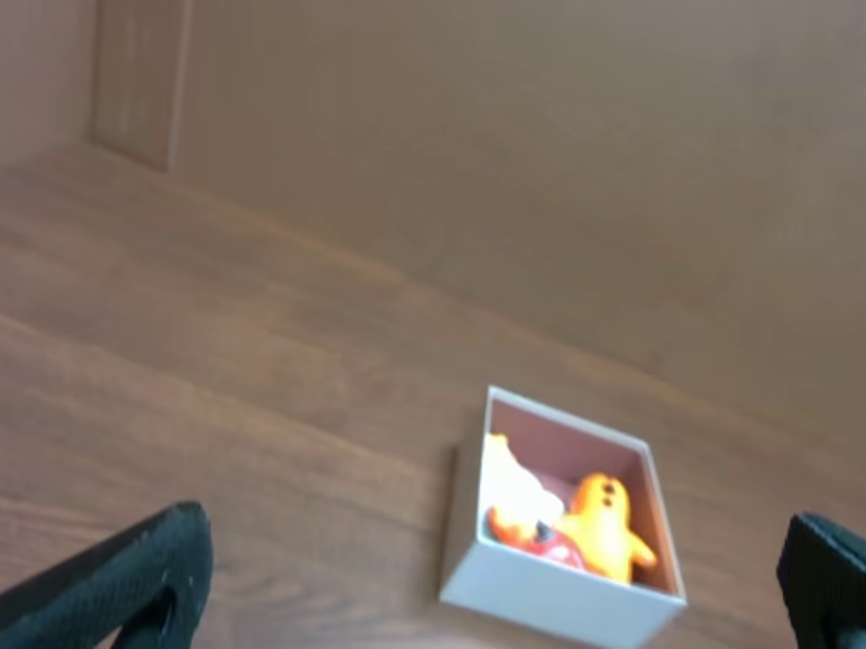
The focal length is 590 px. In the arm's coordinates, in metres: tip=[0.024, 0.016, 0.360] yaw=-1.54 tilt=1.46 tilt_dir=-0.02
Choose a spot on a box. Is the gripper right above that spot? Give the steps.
Box: pixel (504, 583)
Spot straight below the gripper: below the image
Error right in the image ≈ 0.154 m
Error up in the image ≈ 0.223 m
Image right, in the arm's axes = (cos(yaw), sin(yaw)) = (cos(-1.54), sin(-1.54)) = (0.031, -1.000)
Image up, in the arm's axes = (-sin(yaw), cos(yaw)) = (1.000, 0.031)
Move = error right * image right + error up * image up = 0.154 * (0.031, -1.000) + 0.223 * (1.000, 0.031) = (0.228, -0.147) m
New position = tip + move = (0.024, 0.016) + (0.228, -0.147) = (0.252, -0.131) m
Distance to move = sqrt(0.228^2 + (-0.147)^2) = 0.271 m
Lined up (within 0.02 m)? 0.271 >= 0.02, so no
